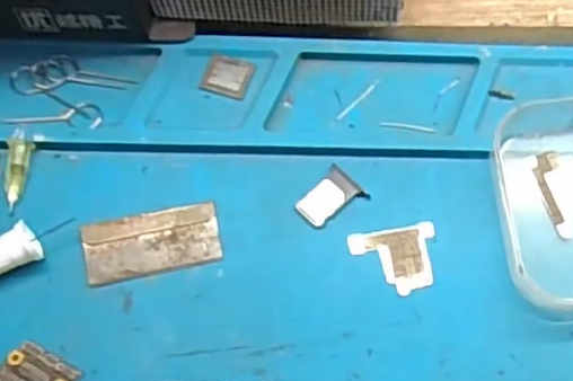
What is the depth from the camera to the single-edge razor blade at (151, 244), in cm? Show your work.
Edges: (84, 258), (220, 230)
True size across the line of sight ≈ 4.0 cm
Size in pixels = √((220 - 84)² + (258 - 230)²) = 139 px
Focal length ≈ 740 px
Depth = focal length · true size / size in pixels = 740 · 4.0 / 139 = 21.3 cm
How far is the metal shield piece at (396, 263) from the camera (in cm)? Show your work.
Edges: (346, 237), (433, 237)
True size across the line of sight ≈ 2.6 cm
Size in pixels = 433 - 346 = 87 px
Depth = focal length · true size / size in pixels = 740 · 2.6 / 87 = 22.1 cm
